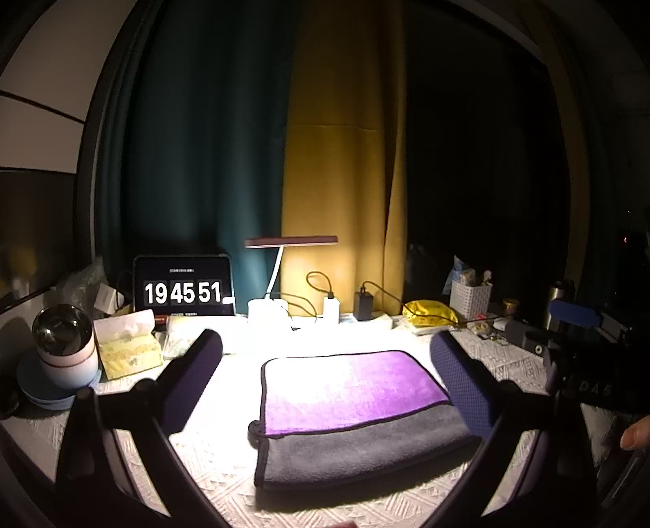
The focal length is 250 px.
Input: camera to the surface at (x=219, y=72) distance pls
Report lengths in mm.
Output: 465 mm
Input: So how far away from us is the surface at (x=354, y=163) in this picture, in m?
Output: 0.552 m
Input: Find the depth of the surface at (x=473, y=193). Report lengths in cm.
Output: 67.4 cm
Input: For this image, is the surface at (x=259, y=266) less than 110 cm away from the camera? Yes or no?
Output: Yes
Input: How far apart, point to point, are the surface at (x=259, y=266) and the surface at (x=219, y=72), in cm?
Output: 52.9 cm
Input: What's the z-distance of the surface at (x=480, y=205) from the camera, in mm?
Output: 686 mm
